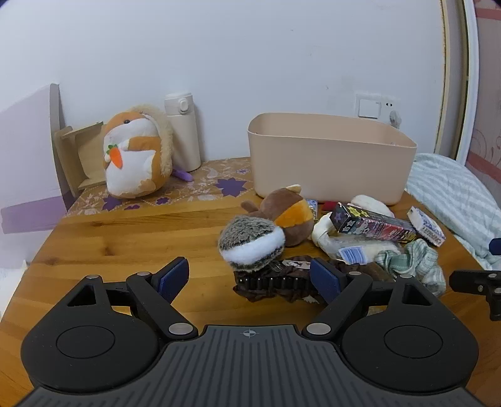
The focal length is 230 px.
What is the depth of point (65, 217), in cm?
37.8
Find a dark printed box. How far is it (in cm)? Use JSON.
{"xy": [350, 219], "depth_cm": 22.0}
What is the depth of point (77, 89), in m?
0.415
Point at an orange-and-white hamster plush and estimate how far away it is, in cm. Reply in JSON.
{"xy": [138, 136], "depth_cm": 37.0}
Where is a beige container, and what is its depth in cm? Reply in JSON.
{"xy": [340, 158], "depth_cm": 31.9}
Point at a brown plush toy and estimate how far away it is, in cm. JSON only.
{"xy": [284, 207], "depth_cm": 27.6}
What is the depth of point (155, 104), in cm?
48.3
